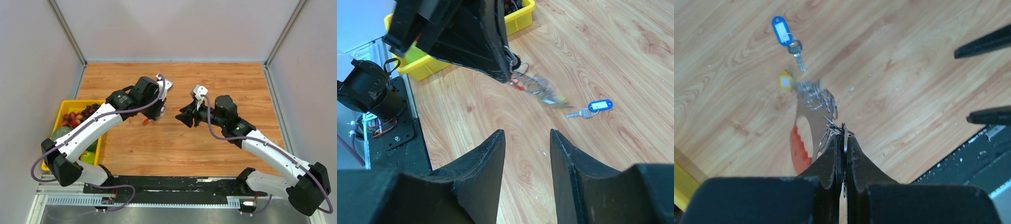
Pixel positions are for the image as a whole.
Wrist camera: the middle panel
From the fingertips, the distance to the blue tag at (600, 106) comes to twelve inches.
